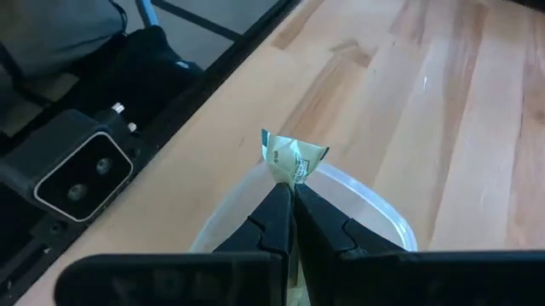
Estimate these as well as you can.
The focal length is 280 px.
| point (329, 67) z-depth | 25 cm |
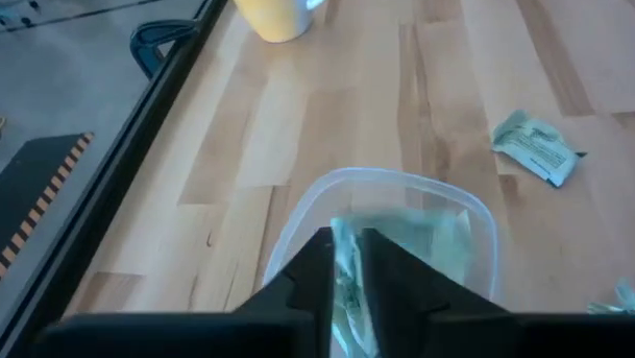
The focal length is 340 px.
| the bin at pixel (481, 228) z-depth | 18 cm |
